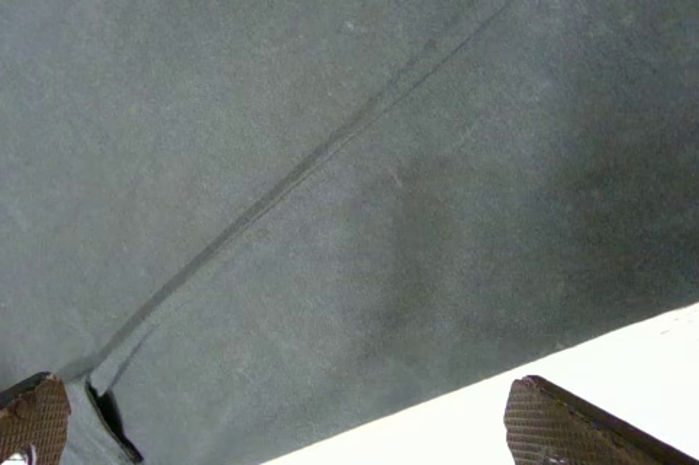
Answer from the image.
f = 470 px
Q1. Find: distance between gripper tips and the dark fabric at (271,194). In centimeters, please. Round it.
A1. 14

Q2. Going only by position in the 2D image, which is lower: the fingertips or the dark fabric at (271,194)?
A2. the fingertips

